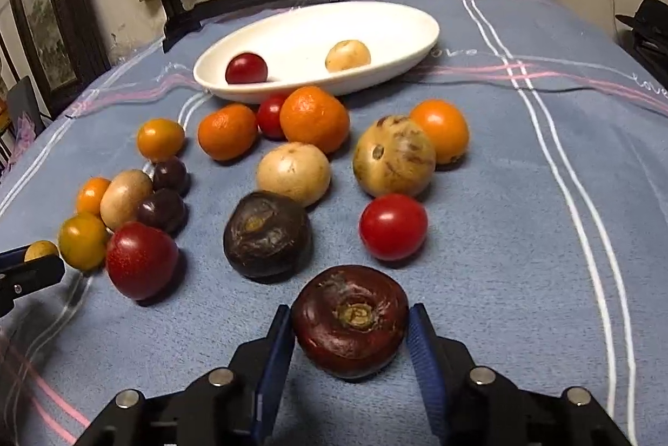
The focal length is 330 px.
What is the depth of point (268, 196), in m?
0.164
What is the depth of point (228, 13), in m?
0.574
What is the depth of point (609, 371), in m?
0.098
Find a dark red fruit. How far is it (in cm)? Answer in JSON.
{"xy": [248, 67], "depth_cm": 25.6}
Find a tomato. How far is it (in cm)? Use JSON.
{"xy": [392, 226], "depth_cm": 14.1}
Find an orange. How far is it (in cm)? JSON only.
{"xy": [314, 116], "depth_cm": 18.8}
